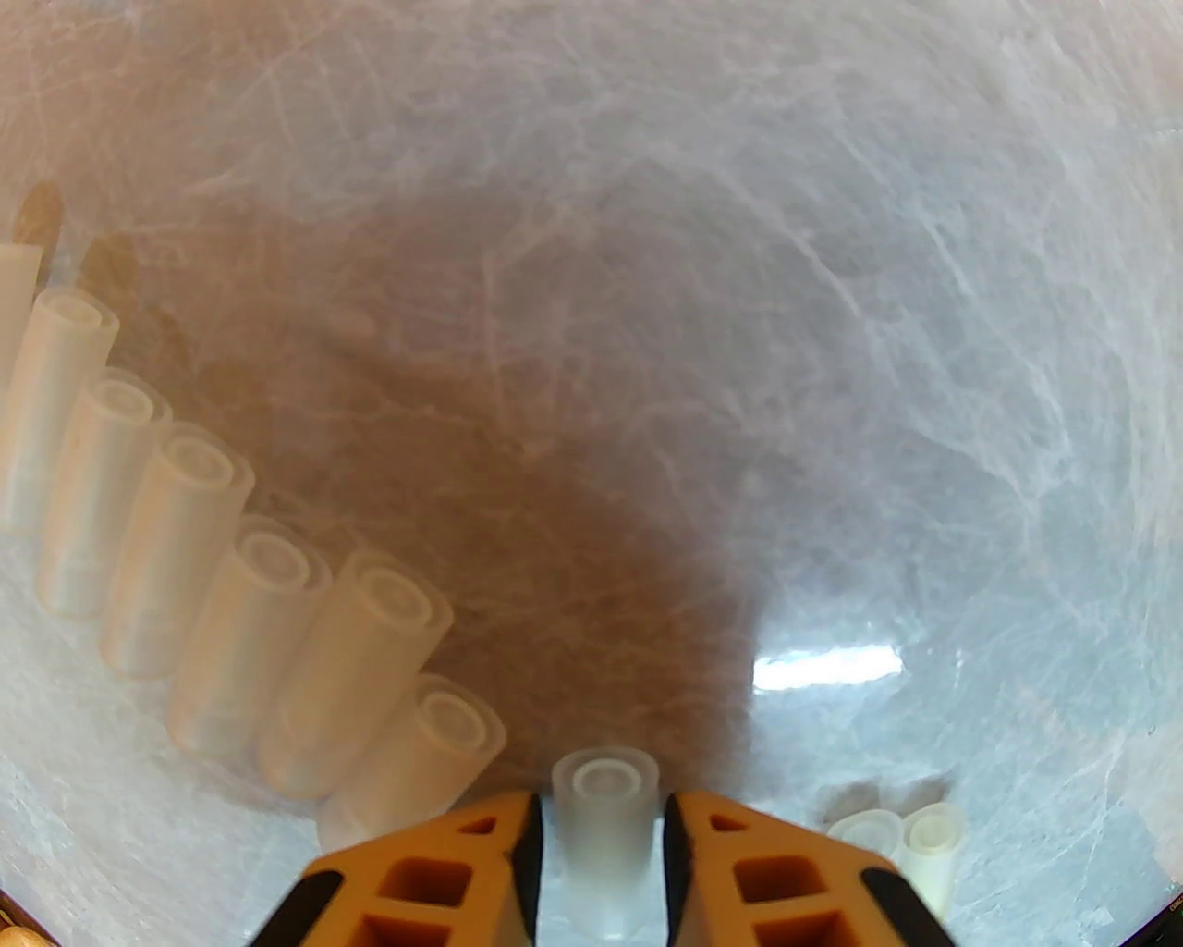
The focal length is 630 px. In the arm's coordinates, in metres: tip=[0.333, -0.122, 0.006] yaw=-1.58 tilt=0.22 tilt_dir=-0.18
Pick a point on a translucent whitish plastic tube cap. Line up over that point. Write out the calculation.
Translucent whitish plastic tube cap: pixel (605, 787)
Where the gripper would land: (555, 784)
Error right in the picture ≈ 0.007 m
Error up in the picture ≈ 0.005 m
Picture right, in the arm's axes = (cos(yaw), sin(yaw)) = (cos(-1.58), sin(-1.58)) = (-0.009, -1.000)
Picture up, in the arm's axes = (-sin(yaw), cos(yaw)) = (1.000, -0.009)
Move = error right * picture right + error up * picture up = 0.007 * (-0.009, -1.000) + 0.005 * (1.000, -0.009) = (0.005, -0.007) m
New position = tip + move = (0.333, -0.122) + (0.005, -0.007) = (0.338, -0.129) m
Distance to move = sqrt(0.005^2 + (-0.007)^2) = 0.009 m
Already lined up (within 0.02 m)? 0.009 < 0.02, so yes
